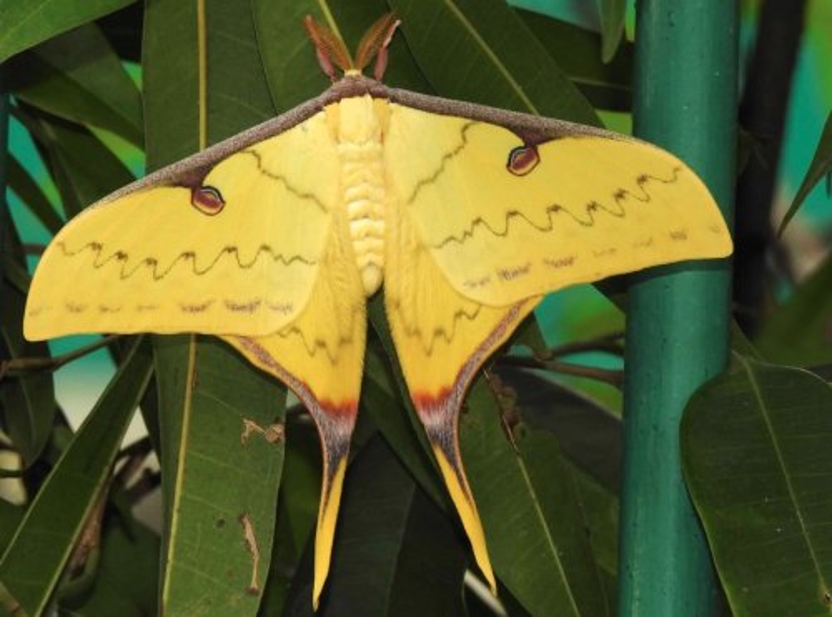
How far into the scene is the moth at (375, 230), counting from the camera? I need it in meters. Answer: About 0.359 meters
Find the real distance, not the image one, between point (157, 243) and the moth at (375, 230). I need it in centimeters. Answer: About 3.6 centimeters
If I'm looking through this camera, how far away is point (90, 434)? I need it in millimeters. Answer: About 399 millimeters
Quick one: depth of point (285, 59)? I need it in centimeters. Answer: About 38.0 centimeters
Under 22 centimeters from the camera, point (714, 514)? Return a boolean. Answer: False
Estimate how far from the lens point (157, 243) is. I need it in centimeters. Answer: About 34.9 centimeters
